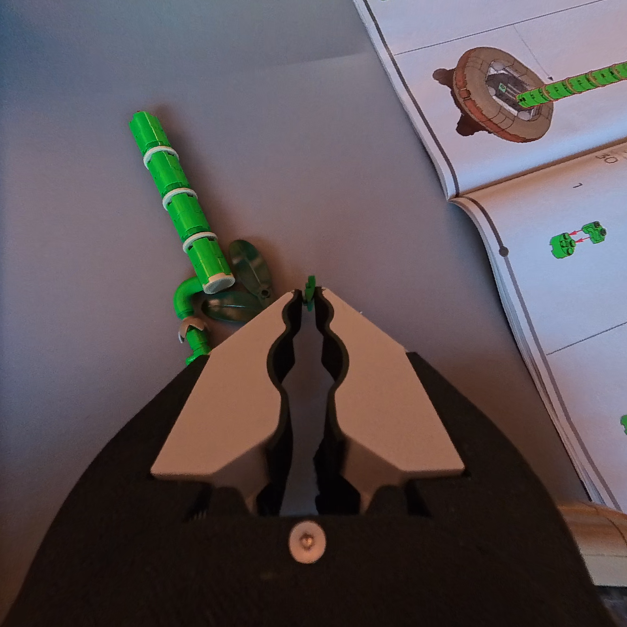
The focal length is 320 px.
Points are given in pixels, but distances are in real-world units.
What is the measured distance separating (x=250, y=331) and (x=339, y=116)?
0.152 metres

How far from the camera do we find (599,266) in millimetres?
165

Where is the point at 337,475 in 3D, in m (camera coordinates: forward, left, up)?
(0.147, -0.011, -0.076)

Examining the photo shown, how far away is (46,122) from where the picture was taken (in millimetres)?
182

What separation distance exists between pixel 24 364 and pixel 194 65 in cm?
19.0

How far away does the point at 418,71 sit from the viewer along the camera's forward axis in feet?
0.648

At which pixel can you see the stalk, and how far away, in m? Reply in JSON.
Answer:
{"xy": [179, 200], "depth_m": 0.158}

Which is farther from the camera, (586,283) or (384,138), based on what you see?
(384,138)

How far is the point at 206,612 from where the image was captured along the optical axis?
0.138 ft

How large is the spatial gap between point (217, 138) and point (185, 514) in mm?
188

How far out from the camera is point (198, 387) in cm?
8.4

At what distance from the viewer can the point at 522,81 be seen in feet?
0.643

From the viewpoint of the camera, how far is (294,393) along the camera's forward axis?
0.155 meters

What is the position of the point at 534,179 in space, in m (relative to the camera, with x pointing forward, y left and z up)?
(0.174, -0.119, 0.072)

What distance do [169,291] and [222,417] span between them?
0.358 feet

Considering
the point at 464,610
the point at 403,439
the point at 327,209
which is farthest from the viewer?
the point at 327,209

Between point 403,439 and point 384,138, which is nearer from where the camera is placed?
point 403,439

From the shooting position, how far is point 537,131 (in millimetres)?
186
